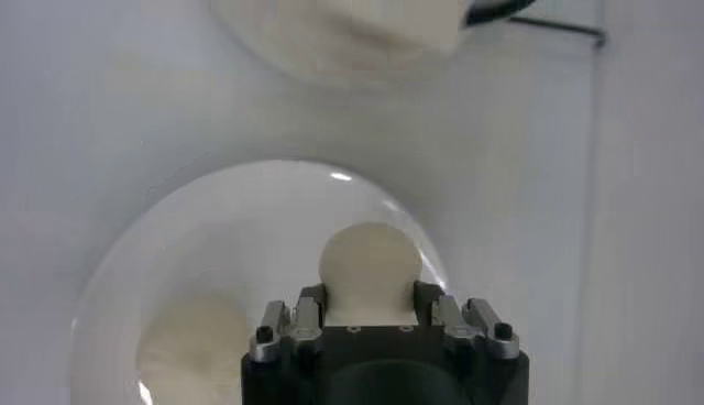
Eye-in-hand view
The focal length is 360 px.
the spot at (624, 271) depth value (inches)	17.5
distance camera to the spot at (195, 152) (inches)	11.8
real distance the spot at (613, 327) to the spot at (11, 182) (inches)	24.0
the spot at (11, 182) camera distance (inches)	10.3
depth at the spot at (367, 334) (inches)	6.3
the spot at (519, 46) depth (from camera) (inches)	16.0
